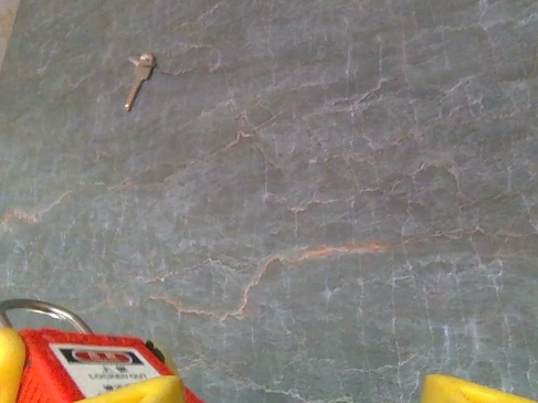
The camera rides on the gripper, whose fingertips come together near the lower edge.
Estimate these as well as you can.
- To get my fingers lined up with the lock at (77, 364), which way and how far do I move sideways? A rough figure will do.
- left: 2 inches
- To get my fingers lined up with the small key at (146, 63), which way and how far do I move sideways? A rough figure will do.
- left: 5 inches
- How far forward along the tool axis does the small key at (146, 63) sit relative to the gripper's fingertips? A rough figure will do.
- 13 inches
